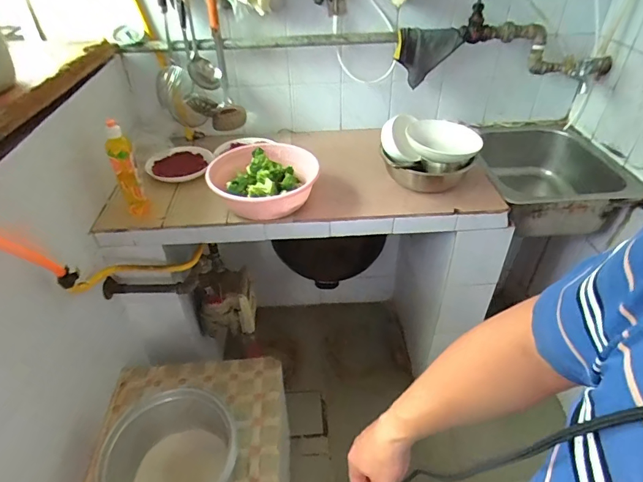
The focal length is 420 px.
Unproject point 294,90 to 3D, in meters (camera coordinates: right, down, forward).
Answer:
(-0.075, -0.426, 1.186)

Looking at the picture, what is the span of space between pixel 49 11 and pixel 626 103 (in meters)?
1.39

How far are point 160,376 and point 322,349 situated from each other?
0.74m

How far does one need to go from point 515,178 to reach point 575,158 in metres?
0.17

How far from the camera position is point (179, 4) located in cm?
97.0

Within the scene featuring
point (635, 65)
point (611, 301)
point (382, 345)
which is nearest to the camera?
point (611, 301)

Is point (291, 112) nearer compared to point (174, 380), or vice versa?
point (174, 380)

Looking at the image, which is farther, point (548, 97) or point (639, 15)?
point (548, 97)

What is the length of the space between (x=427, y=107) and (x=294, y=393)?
1.03 metres

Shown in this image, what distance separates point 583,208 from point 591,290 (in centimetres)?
86.0

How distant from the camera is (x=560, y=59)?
104.1 cm

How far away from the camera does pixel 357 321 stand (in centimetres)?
166.1

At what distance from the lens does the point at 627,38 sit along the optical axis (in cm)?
98.9

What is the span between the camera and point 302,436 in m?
1.35

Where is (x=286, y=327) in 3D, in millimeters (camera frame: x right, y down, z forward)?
(-144, 353, 1711)

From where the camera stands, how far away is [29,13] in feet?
3.27

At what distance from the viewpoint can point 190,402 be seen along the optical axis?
90.8cm

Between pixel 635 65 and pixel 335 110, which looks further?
pixel 335 110

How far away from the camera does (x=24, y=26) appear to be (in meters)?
1.02

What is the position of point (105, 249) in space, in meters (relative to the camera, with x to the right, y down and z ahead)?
(-0.490, 0.020, 0.953)

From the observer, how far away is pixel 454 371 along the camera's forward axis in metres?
0.43

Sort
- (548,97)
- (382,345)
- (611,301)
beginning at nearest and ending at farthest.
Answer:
(611,301) < (548,97) < (382,345)

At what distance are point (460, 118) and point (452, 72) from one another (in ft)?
0.63
